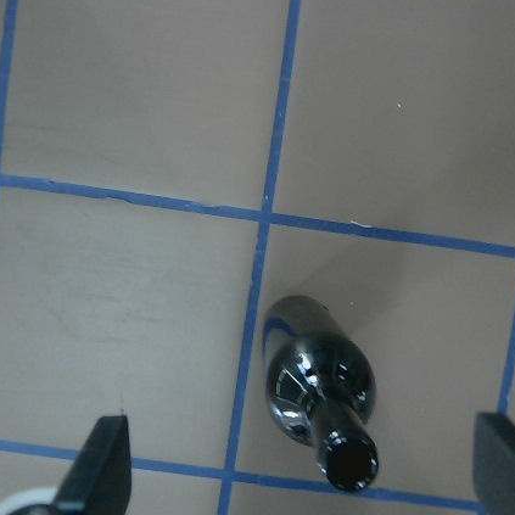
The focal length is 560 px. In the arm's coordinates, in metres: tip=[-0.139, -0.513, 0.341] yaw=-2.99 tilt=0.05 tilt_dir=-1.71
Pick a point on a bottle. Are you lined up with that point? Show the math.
Bottle: pixel (319, 374)
Going straight down, the gripper lands at: (263, 265)
Error right in the picture ≈ 0.029 m
Error up in the picture ≈ -0.044 m
Picture right, in the arm's axes = (cos(yaw), sin(yaw)) = (cos(-2.99), sin(-2.99)) = (-0.989, -0.151)
Picture up, in the arm's axes = (-sin(yaw), cos(yaw)) = (0.151, -0.989)
Move = error right · picture right + error up · picture up = 0.029 · (-0.989, -0.151) + (-0.044) · (0.151, -0.989) = (-0.035, 0.039) m
Target = tip + move = (-0.139, -0.513) + (-0.035, 0.039) = (-0.174, -0.474) m
Length of the move = √((-0.035)² + 0.039²) = 0.052 m
Lined up (within 0.02 m)? 0.052 ≥ 0.02, so no
